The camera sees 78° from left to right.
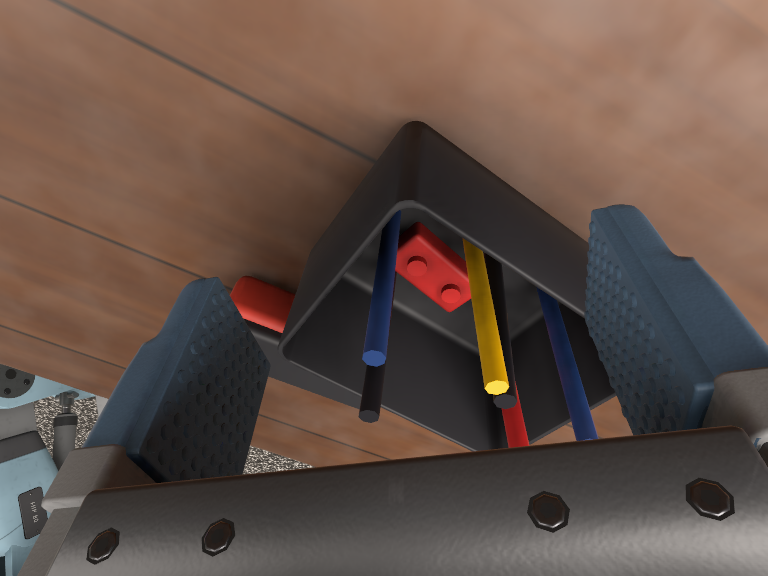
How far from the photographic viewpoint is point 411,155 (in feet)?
0.714

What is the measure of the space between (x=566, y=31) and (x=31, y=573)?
0.863 ft

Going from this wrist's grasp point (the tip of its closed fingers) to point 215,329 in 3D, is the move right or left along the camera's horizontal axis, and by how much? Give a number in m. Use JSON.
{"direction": "left", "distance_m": 0.049}

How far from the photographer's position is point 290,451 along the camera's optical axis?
0.480 m

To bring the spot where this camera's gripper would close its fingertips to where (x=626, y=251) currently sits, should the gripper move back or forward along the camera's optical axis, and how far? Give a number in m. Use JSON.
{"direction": "back", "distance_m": 0.034}

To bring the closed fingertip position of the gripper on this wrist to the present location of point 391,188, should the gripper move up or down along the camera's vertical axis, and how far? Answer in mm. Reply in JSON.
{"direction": "up", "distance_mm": 45}

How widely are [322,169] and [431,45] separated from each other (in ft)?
0.295

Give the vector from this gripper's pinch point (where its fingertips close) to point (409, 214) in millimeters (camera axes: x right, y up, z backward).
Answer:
(9, 48, -158)

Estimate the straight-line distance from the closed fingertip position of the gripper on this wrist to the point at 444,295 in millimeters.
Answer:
169

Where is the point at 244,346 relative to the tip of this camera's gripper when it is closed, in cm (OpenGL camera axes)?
(-4.6, -1.4, -0.3)

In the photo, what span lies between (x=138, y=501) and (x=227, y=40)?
23.1 cm

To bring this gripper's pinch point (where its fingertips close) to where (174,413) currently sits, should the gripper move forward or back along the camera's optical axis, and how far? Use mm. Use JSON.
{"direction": "back", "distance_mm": 31}

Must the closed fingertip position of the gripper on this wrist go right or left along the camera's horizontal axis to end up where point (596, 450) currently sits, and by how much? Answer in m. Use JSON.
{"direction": "right", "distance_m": 0.021}

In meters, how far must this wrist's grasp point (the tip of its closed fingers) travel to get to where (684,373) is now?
0.070

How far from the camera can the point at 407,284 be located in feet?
1.065

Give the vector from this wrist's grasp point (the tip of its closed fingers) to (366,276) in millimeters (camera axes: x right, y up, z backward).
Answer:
(-18, 11, -192)

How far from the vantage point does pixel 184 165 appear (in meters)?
0.284

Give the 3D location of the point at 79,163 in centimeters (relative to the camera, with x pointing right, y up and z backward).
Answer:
(-18.5, 7.6, -28.8)

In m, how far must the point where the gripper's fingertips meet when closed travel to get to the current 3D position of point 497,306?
0.127

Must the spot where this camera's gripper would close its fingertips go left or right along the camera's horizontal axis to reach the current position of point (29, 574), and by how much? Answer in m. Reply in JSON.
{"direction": "left", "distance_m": 0.062}
